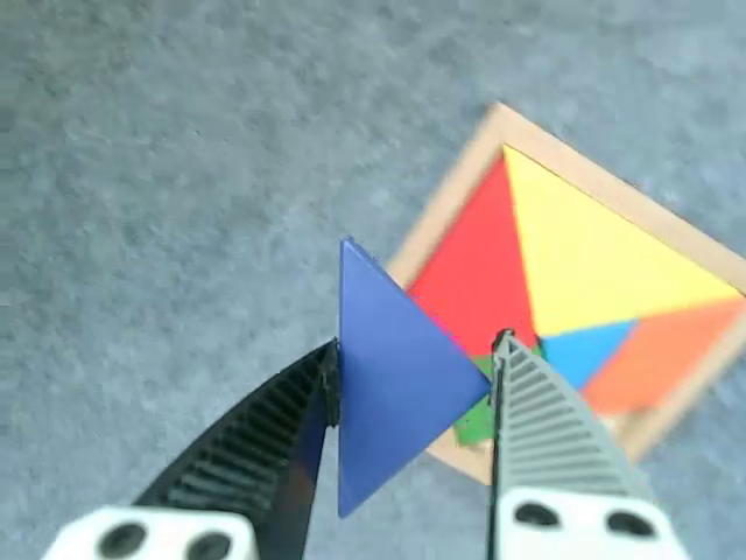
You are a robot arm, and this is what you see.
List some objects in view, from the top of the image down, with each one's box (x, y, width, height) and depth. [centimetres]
- wooden puzzle tray: [388, 104, 358, 379], 18.3 cm
- yellow triangle block: [504, 146, 234, 190], 18.0 cm
- red triangle block: [409, 159, 127, 196], 18.5 cm
- red triangle block: [583, 298, 163, 115], 18.7 cm
- green block: [453, 345, 90, 101], 20.3 cm

